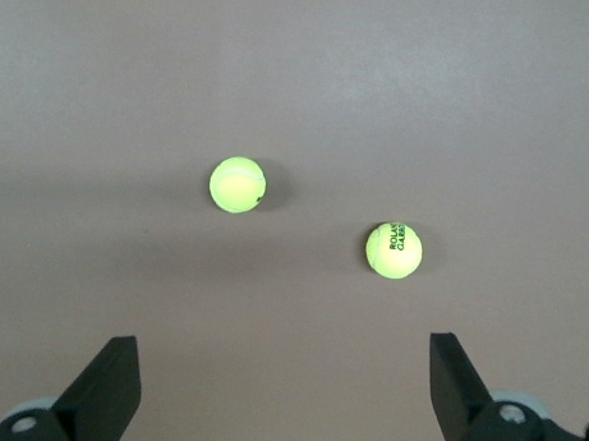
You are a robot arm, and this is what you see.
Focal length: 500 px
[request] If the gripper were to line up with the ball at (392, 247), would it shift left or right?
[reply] right
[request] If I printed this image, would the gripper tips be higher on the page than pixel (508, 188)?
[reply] no
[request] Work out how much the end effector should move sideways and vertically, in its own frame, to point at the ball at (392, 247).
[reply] right: 4.1 in, down: 3.5 in
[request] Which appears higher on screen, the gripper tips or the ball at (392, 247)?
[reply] the ball at (392, 247)
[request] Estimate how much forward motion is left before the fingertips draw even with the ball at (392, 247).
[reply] about 16.4 in
